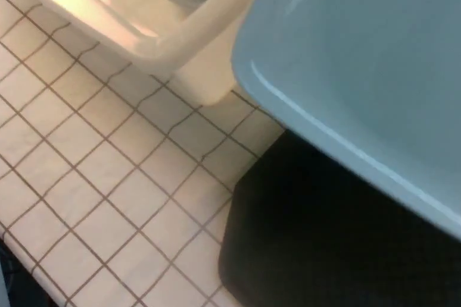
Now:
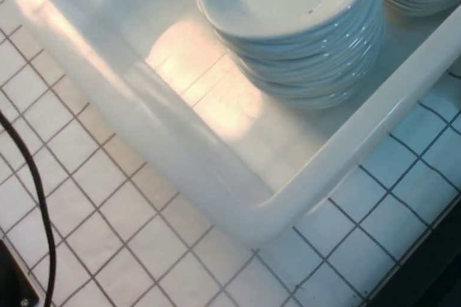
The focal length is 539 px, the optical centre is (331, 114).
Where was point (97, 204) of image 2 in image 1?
[17, 109]
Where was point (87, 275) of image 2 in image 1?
[8, 167]
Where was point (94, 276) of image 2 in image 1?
[15, 168]
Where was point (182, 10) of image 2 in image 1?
out of view
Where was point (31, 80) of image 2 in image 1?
out of view
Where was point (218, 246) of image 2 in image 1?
[132, 133]
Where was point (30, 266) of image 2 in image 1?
out of view
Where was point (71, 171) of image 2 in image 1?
out of view
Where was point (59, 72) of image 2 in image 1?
out of view
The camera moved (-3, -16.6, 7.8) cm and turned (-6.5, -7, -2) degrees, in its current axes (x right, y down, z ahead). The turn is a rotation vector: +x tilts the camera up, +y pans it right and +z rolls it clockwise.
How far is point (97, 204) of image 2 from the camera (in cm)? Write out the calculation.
Match in image 1: (17, 109)
Lens distortion: small
Without the rotation = (17, 109) rotated by (6.5, 7, 2) degrees = (99, 40)
Shift in y = 40 − 204 = -164 px
Pixels from centre = 40 − 114 = -74 px
Depth = (focal length × move down − pixels from centre × move ahead) ÷ shift = (539 × (-16.6) − (-74) × 7.8) ÷ (-164) = (-8947.4 − (-577.2)) ÷ (-164) = -8370.2 ÷ (-164) = 51.0 cm
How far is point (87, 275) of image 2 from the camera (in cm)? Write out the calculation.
Match in image 1: (8, 167)
Lens distortion: small
Without the rotation = (8, 167) rotated by (6.5, 7, 2) degrees = (92, 95)
Shift in y = 95 − 275 = -180 px
Pixels from centre = 95 − 114 = -19 px
Depth = (focal length × move down − pixels from centre × move ahead) ÷ shift = (539 × (-16.6) − (-19) × 7.8) ÷ (-180) = (-8947.4 − (-148.2)) ÷ (-180) = -8799.2 ÷ (-180) = 48.9 cm
